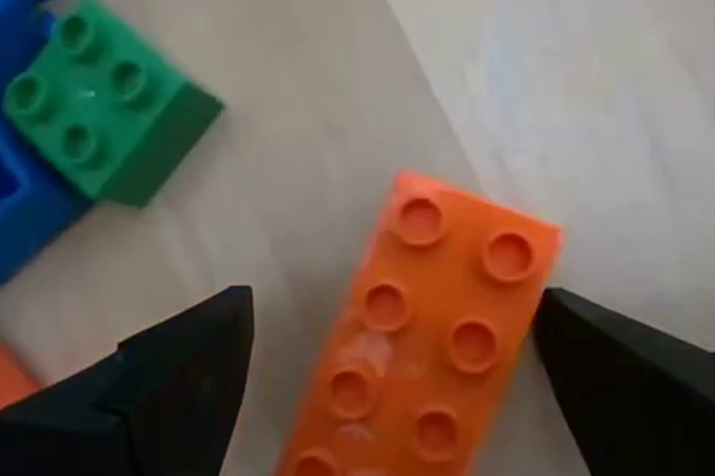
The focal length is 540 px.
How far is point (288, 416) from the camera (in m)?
0.11
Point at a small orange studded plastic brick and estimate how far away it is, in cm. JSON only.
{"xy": [413, 369], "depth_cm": 8.7}
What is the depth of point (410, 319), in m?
0.09
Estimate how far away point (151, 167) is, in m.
0.11
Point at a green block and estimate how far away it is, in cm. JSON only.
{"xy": [106, 109], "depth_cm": 10.6}
